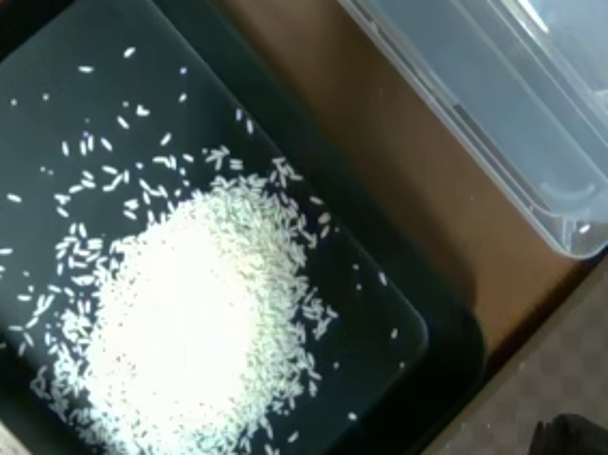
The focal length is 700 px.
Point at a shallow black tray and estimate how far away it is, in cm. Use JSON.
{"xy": [110, 1], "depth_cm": 33.7}
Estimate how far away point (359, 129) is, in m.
0.359
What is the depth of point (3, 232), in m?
0.327
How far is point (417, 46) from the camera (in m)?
0.353
